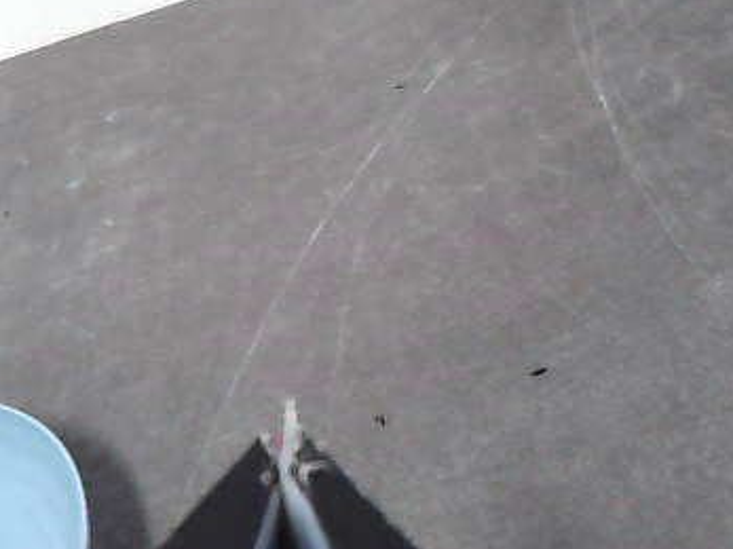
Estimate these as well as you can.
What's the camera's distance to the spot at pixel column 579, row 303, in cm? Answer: 33 cm
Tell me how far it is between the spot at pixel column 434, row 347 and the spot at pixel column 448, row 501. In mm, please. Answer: 69 mm
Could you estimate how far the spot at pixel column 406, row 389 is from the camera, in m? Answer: 0.32 m
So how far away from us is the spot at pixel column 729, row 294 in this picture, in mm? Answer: 320 mm
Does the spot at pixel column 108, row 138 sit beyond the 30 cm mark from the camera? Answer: Yes
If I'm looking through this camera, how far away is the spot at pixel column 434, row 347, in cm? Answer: 33 cm
